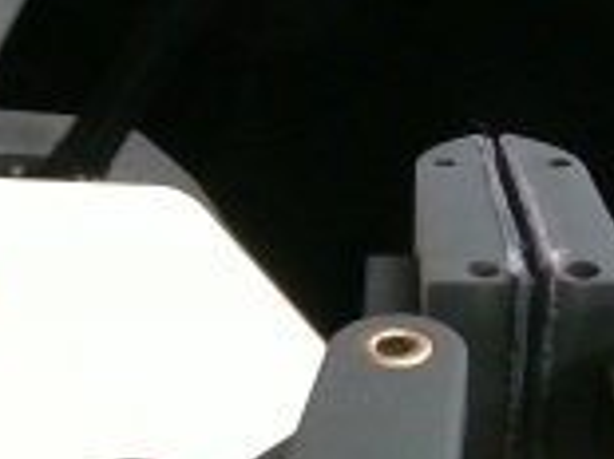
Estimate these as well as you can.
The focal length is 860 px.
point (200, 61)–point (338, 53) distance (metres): 0.3
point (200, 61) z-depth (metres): 1.7
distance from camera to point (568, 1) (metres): 1.3
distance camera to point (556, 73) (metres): 1.3
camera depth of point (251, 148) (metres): 1.7
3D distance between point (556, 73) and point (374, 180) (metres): 0.4
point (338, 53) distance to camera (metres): 1.6
